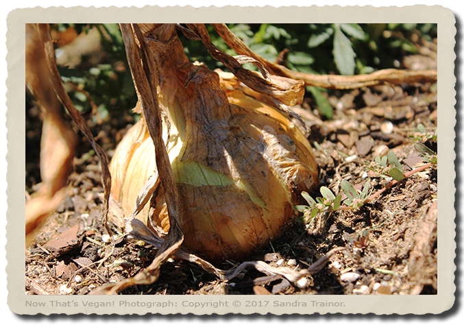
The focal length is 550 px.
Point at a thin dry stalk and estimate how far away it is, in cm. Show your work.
Location: (162, 160)
Edge pixels: (136, 24), (156, 279)
Size in pixels = √((156 - 136)² + (279 - 24)²) = 256 px
Real size ≈ 10.2 cm
Depth = focal length × real size / size in pixels = 550 × 10.2 / 256 = 21.9 cm
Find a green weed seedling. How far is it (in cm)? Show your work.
Location: (367, 190)
Edge pixels: (298, 221), (436, 137)
Size in pixels = √((436 - 298)² + (221 - 137)²) = 162 px
Real size ≈ 6.9 cm
Depth = focal length × real size / size in pixels = 550 × 6.9 / 162 = 23.4 cm
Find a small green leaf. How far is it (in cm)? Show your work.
Location: (343, 53)
Edge pixels: (336, 24), (348, 74)
Size in pixels = √((348 - 336)² + (74 - 24)²) = 51 px
Real size ≈ 2.9 cm
Depth = focal length × real size / size in pixels = 550 × 2.9 / 51 = 31.3 cm
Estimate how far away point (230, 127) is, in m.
0.240
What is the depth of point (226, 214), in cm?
22.7
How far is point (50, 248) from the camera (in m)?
0.251
